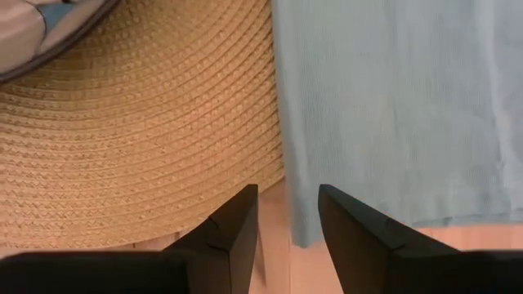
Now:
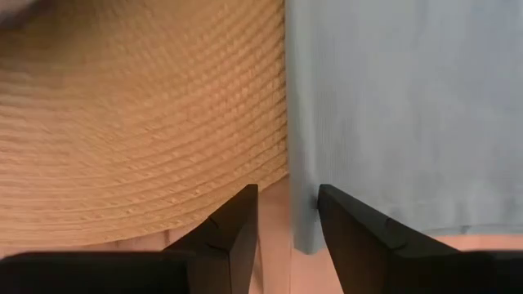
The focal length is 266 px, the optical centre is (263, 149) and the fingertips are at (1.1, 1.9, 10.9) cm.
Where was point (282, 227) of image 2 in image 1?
[280, 225]
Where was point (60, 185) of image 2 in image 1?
[81, 196]
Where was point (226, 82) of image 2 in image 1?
[223, 101]
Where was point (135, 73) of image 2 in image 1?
[144, 96]
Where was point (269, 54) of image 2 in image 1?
[260, 74]
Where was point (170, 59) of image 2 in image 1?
[174, 83]
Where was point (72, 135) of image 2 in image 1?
[92, 152]
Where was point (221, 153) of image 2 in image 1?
[221, 163]
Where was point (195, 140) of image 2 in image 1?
[198, 152]
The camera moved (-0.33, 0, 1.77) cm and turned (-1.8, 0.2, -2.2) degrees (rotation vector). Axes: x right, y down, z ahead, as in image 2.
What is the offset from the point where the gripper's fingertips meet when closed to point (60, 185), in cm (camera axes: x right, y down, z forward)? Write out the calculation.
Match in image 1: (81, 196)
Lens distortion: small
Without the rotation = (81, 196) rotated by (1.8, -0.2, 2.2) degrees = (79, 181)
Disparity in x = 79 - 60 = 19 px
Pixels from centre = 79 - 263 = -184 px
Depth = (focal length * move right - pixels from centre * move ahead) / disparity = (266 * (-0.33) - (-184) * 1.77) / 19 = (-87.78 - (-325.68)) / 19 = 237.9 / 19 = 12.5 cm
Right of the camera ~ -9.7 cm
Down from the camera ~ 1.8 cm
From the fingertips = (right, down, depth) - fingertips = (-9.7, 1.8, 12.5) - (1.1, 1.9, 10.9) = (-10.8, -0.1, 1.6) cm
Is that point where the fingertips would close? no
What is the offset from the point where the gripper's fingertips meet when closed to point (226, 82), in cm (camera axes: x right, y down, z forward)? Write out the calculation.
Match in image 1: (223, 101)
Lens distortion: small
Without the rotation = (223, 101) rotated by (1.8, -0.2, 2.2) degrees = (224, 91)
Disparity in y = 91 - 82 = 9 px, too small to triangulate
Estimated depth ~ 12.5 cm
Right of the camera = (x - centre x) * depth / focal length = (226 - 263) * 12.5 / 266 = -1.7 cm
Down from the camera = (y - centre y) * depth / focal length = (82 - 149) * 12.5 / 266 = -3.1 cm
From the fingertips = (right, down, depth) - fingertips = (-1.7, -3.1, 12.5) - (1.1, 1.9, 10.9) = (-2.8, -5.0, 1.6) cm
Is that point where the fingertips would close? no
